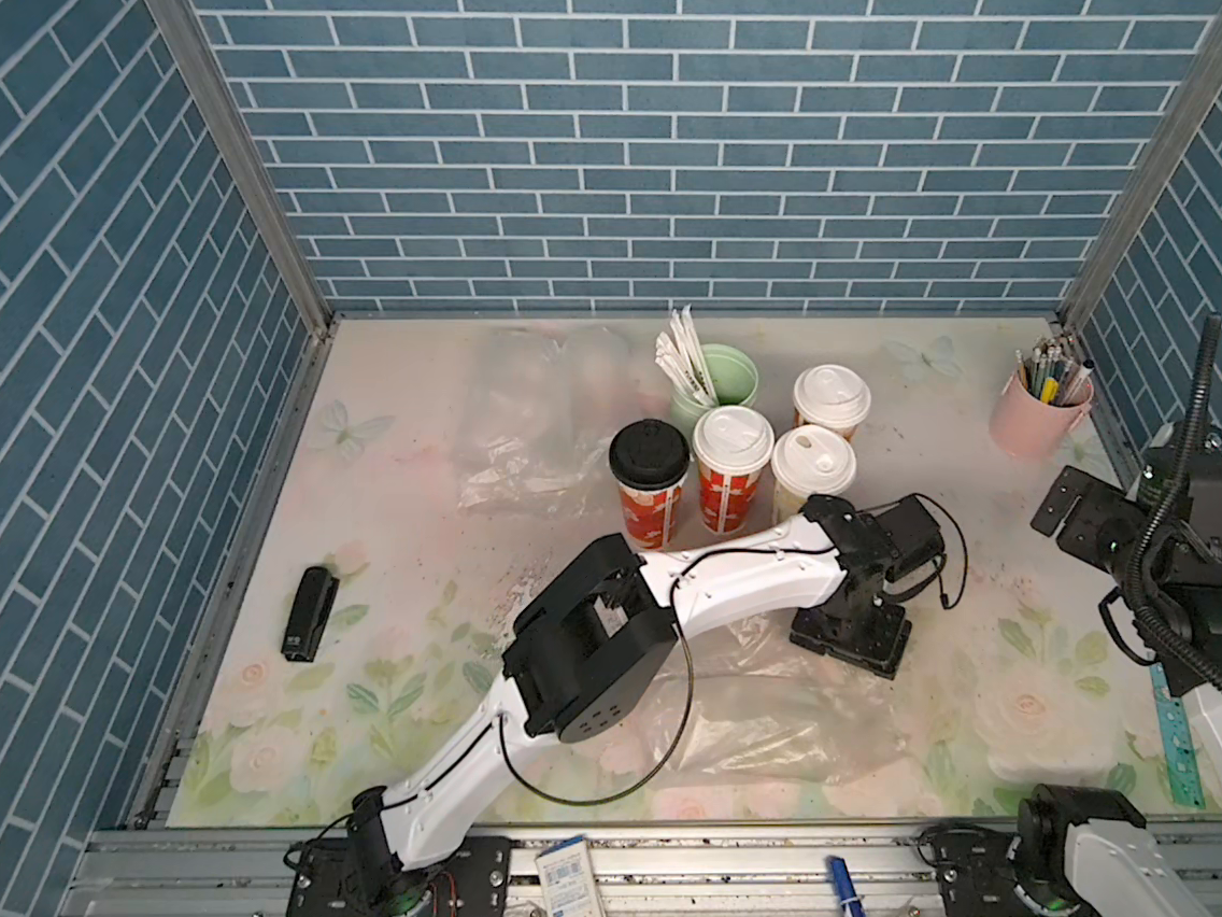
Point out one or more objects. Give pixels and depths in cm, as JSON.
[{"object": "pencils in bucket", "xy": [1059, 371], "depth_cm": 96.6}]
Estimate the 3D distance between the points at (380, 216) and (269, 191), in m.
0.144
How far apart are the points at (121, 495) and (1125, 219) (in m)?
1.295
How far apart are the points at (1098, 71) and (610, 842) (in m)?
1.034
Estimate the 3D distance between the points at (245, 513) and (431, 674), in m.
0.385
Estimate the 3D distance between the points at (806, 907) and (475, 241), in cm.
91.5
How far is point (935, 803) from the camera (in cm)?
80.0
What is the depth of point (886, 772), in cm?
82.0
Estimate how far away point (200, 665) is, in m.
0.932
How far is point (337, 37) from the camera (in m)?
0.932
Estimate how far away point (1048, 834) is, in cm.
67.5
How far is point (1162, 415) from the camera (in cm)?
106.3
